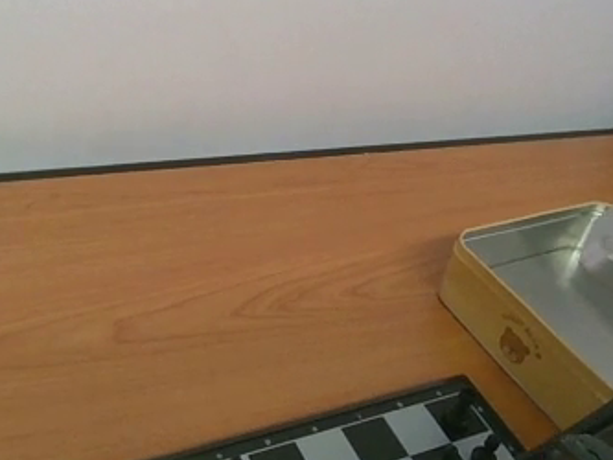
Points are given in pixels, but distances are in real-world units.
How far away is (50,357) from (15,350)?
0.079 ft

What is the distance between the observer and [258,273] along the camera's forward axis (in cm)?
57.7

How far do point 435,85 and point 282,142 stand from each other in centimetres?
18.2

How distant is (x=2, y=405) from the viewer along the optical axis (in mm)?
432

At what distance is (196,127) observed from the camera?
70.5 centimetres

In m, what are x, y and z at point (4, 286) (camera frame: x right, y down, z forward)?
(-0.221, 0.041, 0.512)

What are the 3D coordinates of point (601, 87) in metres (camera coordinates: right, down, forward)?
(0.361, -0.176, 0.908)

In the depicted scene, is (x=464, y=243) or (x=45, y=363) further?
(x=464, y=243)

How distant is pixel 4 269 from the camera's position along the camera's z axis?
1.727ft

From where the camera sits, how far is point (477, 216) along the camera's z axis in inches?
27.78

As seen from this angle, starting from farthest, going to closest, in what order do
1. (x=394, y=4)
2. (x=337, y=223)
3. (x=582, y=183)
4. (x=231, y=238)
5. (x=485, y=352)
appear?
(x=582, y=183), (x=394, y=4), (x=337, y=223), (x=231, y=238), (x=485, y=352)

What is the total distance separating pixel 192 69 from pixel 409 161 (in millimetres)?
249

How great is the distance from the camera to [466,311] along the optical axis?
22.33 inches

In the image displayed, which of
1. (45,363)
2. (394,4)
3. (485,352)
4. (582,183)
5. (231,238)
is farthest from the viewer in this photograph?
(582,183)

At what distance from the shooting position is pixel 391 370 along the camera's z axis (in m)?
0.521

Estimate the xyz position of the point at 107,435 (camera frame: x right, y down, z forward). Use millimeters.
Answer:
(-121, 125, 430)

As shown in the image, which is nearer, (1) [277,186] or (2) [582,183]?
(1) [277,186]

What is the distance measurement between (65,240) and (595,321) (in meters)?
0.438

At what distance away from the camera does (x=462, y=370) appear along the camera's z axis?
535 millimetres

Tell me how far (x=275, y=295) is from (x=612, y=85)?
583 mm

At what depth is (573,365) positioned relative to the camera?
0.487 metres

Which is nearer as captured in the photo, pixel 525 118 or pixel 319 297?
pixel 319 297

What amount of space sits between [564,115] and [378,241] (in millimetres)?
403
